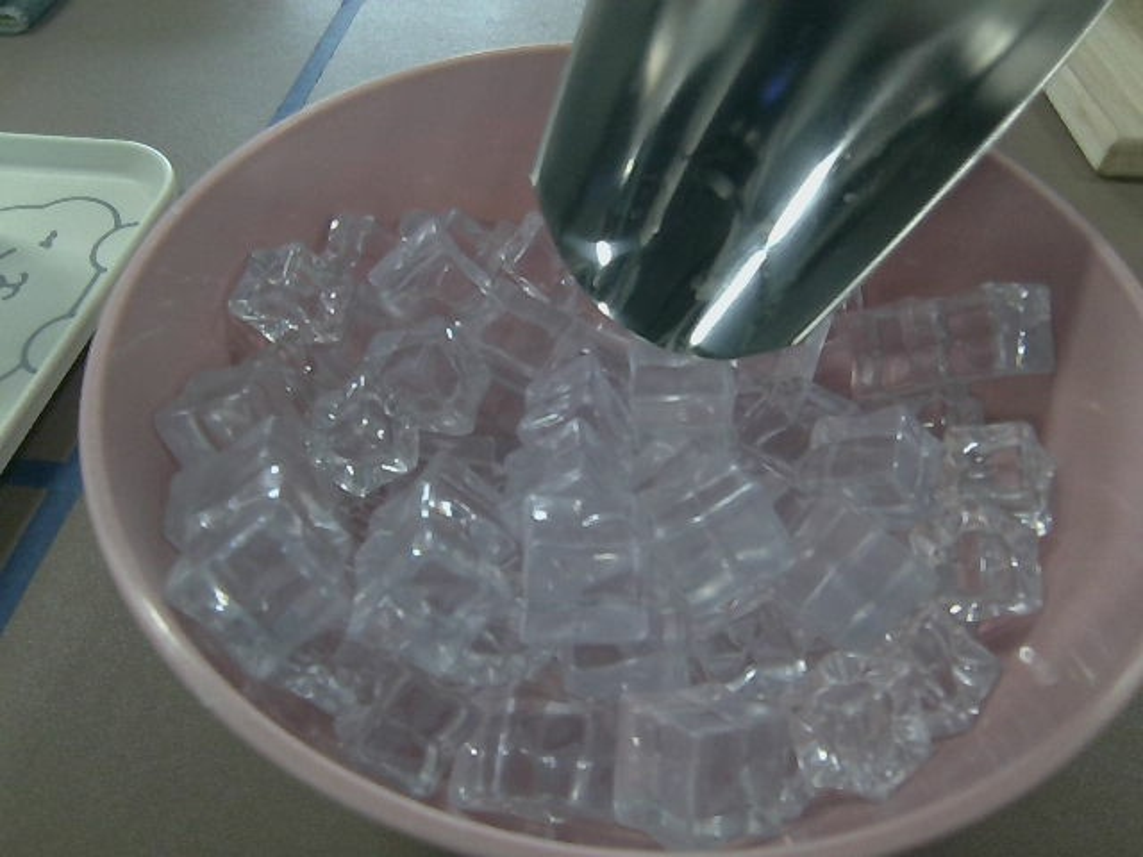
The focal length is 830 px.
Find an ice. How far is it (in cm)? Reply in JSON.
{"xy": [859, 731], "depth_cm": 15.0}
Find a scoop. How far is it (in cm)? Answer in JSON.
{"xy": [743, 152], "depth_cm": 14.5}
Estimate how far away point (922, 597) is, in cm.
16.5
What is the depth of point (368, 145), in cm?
21.4
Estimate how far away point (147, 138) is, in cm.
35.6
